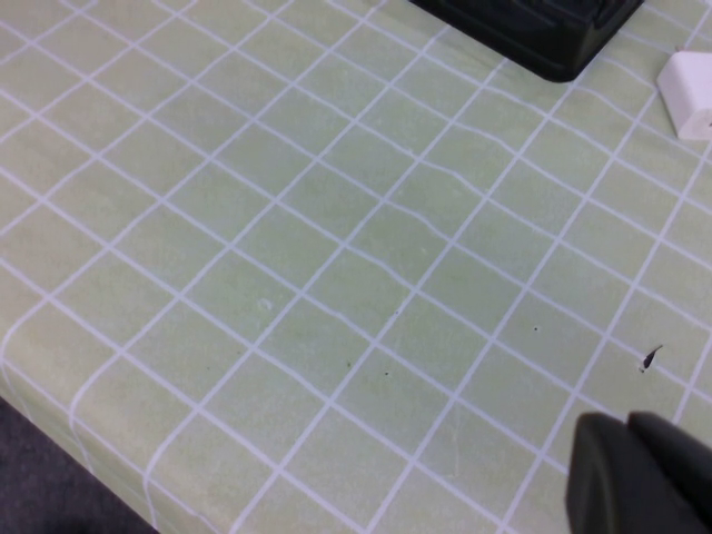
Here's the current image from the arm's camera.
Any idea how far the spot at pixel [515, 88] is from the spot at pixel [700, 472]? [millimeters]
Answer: 404 mm
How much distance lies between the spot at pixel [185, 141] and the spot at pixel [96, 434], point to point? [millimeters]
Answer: 180 mm
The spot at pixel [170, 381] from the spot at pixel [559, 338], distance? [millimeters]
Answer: 203 mm
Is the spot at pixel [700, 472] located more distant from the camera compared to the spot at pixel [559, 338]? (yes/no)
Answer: no
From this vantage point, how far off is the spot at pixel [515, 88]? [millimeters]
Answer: 460 mm
